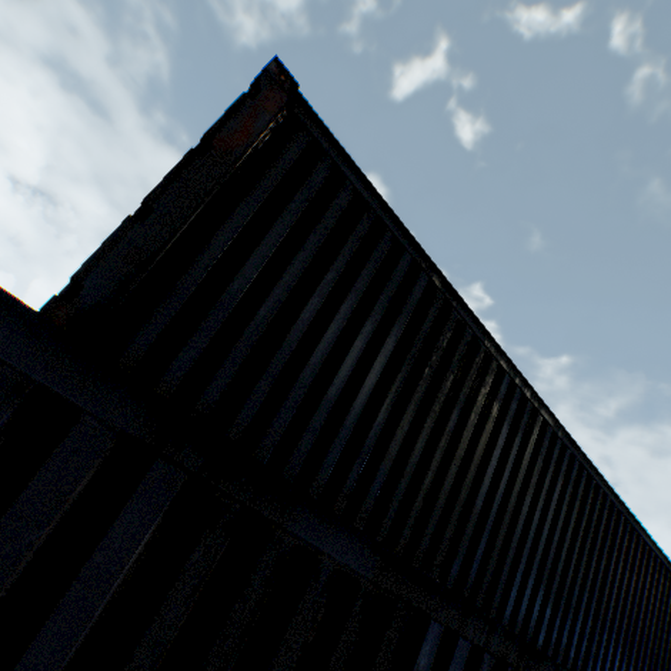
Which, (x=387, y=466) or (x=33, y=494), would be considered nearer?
(x=33, y=494)

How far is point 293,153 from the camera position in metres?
4.02

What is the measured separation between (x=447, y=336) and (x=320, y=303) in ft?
5.53

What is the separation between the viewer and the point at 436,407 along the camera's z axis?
4.72 metres

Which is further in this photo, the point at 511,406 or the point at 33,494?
the point at 511,406

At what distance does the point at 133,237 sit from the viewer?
3088 mm

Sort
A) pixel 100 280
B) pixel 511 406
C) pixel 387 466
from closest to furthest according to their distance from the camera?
pixel 100 280 < pixel 387 466 < pixel 511 406

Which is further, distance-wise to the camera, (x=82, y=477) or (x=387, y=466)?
(x=387, y=466)

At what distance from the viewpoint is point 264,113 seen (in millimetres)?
3833

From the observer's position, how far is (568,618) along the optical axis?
5844 mm

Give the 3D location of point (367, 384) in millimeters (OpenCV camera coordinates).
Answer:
(308, 469, 4194)

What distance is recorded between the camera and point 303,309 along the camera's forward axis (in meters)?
3.88

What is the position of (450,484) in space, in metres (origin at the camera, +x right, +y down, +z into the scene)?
(1.24, 1.60, 4.72)

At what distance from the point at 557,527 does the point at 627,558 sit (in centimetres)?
241

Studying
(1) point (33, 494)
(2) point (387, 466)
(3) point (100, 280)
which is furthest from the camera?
(2) point (387, 466)

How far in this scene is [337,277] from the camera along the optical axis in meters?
4.14

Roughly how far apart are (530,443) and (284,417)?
366 centimetres

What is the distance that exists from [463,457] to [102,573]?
4.12 m

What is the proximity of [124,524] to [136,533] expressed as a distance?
2.1 inches

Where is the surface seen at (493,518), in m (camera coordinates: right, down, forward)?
(1.85, 2.15, 5.09)

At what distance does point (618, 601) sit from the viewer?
22.2ft

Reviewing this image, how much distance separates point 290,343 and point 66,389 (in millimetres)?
2306

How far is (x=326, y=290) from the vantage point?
405 cm
